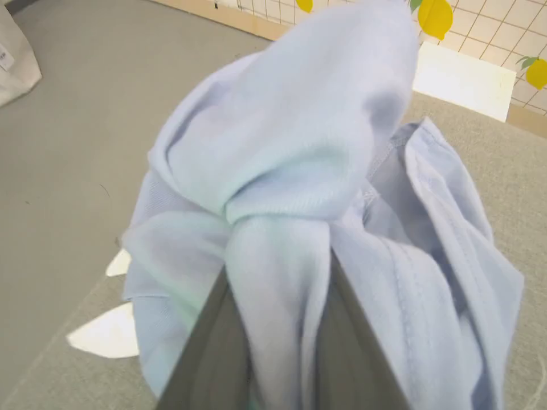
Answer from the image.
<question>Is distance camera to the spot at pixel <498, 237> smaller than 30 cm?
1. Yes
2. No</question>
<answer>1</answer>
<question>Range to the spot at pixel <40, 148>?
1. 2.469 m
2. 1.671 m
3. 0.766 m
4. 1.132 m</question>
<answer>3</answer>
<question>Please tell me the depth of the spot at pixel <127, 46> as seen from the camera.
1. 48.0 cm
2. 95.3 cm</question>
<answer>2</answer>
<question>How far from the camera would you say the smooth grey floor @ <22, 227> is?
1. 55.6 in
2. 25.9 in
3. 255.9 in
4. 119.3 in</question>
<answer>2</answer>
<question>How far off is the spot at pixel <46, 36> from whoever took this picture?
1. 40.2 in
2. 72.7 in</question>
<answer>1</answer>
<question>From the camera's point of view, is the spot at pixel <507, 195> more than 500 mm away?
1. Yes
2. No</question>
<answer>2</answer>
